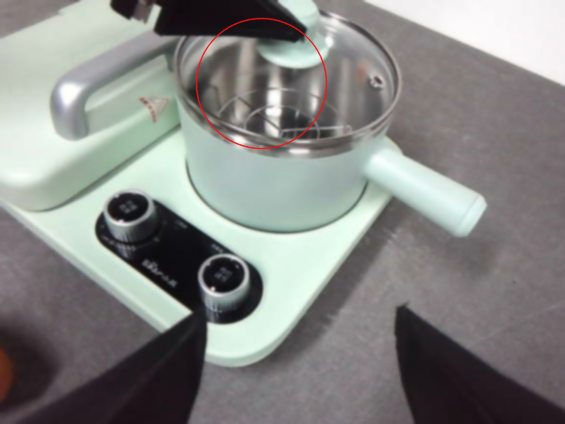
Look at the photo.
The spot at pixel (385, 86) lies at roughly 30.7 cm from the camera.
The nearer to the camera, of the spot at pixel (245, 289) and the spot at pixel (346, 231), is the spot at pixel (245, 289).
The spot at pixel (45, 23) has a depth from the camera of 42.4 cm.
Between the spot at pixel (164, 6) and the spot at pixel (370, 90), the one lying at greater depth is the spot at pixel (370, 90).
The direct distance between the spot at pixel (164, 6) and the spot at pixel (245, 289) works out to 17.9 cm.
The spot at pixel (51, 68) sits 37.6 cm from the camera.
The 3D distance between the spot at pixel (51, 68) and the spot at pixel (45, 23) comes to 8.1 cm.
